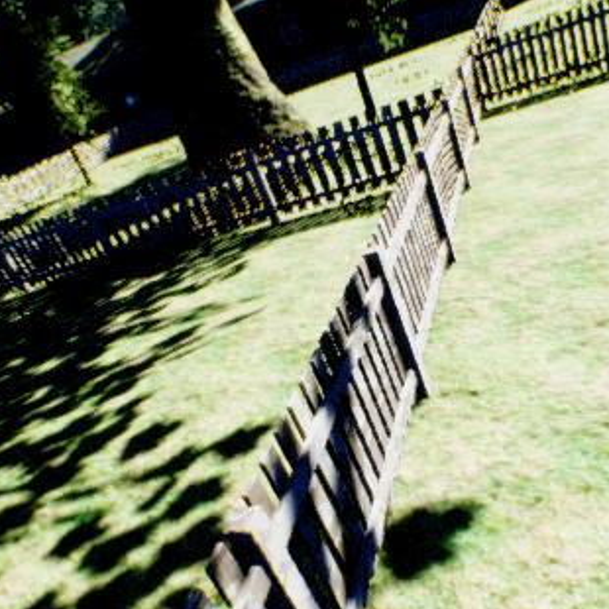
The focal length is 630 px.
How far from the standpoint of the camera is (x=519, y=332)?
17.0 ft

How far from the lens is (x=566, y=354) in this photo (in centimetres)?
466

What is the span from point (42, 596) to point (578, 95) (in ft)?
37.5

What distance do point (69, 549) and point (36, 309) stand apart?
8181 mm

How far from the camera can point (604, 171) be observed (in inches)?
302

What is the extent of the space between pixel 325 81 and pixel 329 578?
104ft

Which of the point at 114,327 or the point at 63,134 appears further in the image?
the point at 63,134

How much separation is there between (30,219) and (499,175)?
22079 millimetres

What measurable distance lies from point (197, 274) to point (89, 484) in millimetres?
5093

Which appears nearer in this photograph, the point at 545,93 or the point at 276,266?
the point at 276,266

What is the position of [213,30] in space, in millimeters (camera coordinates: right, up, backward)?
(-2189, 6789, -16501)

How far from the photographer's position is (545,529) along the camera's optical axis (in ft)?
10.9

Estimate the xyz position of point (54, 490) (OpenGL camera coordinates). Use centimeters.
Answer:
(-227, -172, -590)

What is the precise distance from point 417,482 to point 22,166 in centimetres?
5148

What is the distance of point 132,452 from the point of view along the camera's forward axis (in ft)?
19.5

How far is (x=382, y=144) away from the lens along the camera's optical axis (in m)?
10.2

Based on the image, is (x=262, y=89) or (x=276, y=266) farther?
(x=262, y=89)

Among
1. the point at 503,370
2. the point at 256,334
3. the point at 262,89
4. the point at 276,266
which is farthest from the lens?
the point at 262,89

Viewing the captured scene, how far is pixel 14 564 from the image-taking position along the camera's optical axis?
5.08 meters

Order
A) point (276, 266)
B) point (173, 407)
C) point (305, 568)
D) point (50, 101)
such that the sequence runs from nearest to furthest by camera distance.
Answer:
1. point (305, 568)
2. point (173, 407)
3. point (276, 266)
4. point (50, 101)

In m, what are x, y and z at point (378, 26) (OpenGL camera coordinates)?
(1.81, 6.50, -15.19)

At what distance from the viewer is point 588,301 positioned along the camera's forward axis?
5199 mm

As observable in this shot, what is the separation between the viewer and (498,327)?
17.7ft
